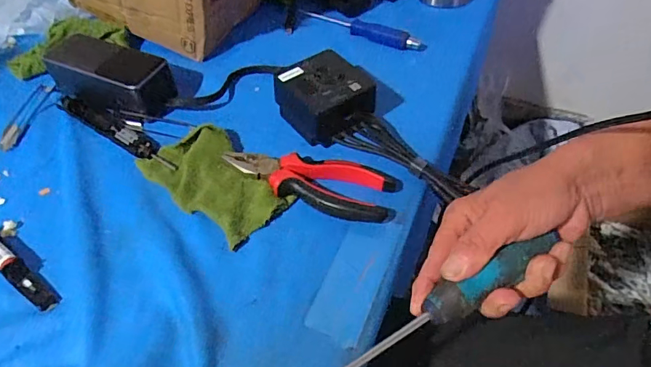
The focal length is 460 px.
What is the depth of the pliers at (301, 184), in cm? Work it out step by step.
Edge pixels: (229, 163), (391, 209)
Physical size parallel to the image plane ~ 15.1 cm
Size in the image = sqrt((391 - 229)**2 + (209 - 163)**2) = 168 px
Depth = focal length * physical size / size in the image = 460 * 15.1 / 168 = 41.3 cm
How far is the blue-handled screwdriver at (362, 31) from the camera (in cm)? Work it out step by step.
Edge pixels: (299, 12), (426, 47)
Physical size parallel to the image plane ~ 16.5 cm
Size in the image = sqrt((426 - 299)**2 + (47 - 12)**2) = 132 px
Depth = focal length * physical size / size in the image = 460 * 16.5 / 132 = 57.5 cm
